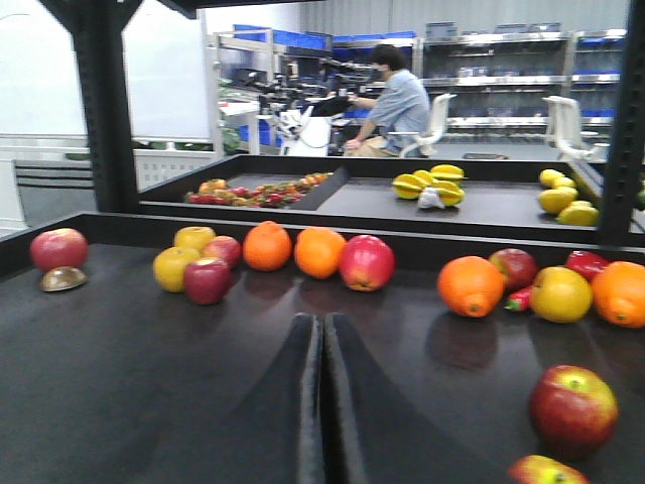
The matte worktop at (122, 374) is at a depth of 63.4 cm.
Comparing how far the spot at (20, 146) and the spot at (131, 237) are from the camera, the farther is the spot at (20, 146).
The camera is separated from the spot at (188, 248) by 89.7 cm.
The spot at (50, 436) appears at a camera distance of 52.7 cm.
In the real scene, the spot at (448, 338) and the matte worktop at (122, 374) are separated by 43.8 cm, point to point.
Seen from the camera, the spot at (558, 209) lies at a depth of 124.8 cm.
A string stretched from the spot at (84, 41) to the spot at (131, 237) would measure 42.2 cm.
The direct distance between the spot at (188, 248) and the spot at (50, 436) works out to 41.5 cm.
